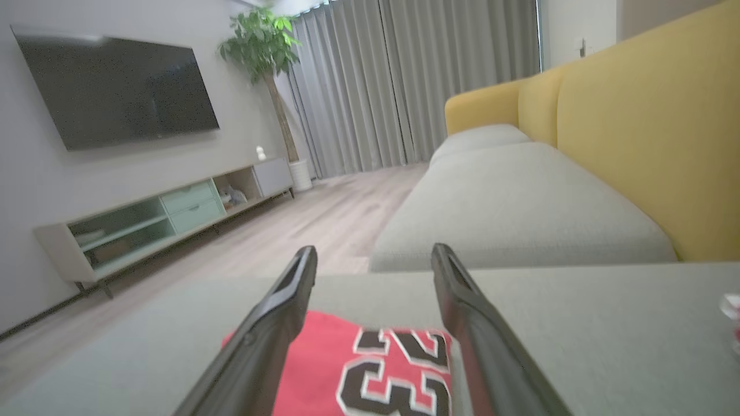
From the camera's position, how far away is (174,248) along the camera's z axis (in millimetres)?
2366

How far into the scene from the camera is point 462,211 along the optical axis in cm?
64.8

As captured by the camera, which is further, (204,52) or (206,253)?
(204,52)

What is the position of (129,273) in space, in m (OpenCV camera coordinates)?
(-1.741, 0.304, 2.011)

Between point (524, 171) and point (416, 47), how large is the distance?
303.5 centimetres

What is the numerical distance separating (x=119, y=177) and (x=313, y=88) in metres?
2.571

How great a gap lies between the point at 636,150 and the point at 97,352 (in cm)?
107.4

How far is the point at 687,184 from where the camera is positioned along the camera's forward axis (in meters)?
0.438

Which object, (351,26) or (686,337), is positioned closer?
(686,337)

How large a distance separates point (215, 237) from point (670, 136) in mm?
2671

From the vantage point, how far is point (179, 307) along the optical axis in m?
0.494

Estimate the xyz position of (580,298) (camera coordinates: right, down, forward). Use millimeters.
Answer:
(220, 71, 293)

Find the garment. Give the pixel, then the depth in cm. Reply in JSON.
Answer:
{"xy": [370, 370], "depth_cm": 20.4}

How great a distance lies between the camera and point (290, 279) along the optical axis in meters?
0.093

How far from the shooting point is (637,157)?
59.1 cm

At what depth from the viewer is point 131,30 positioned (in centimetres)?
204.7

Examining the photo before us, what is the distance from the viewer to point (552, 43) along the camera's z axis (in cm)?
231.1

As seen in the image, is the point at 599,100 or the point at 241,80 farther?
the point at 241,80
